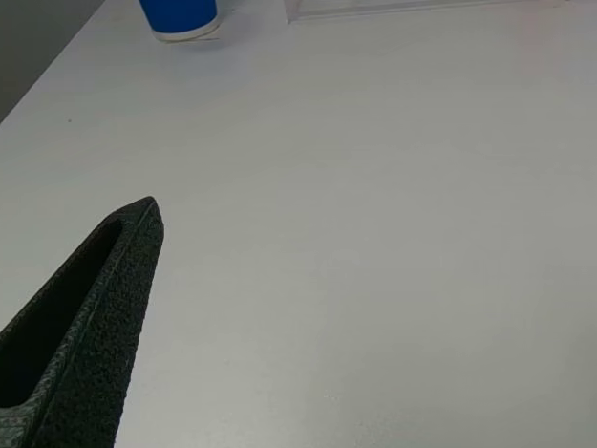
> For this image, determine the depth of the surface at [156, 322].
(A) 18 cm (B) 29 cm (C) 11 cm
B
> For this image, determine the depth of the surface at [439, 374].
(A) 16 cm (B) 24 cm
B
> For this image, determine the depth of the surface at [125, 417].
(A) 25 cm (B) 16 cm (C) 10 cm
A
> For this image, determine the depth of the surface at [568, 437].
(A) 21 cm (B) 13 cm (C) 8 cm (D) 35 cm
A
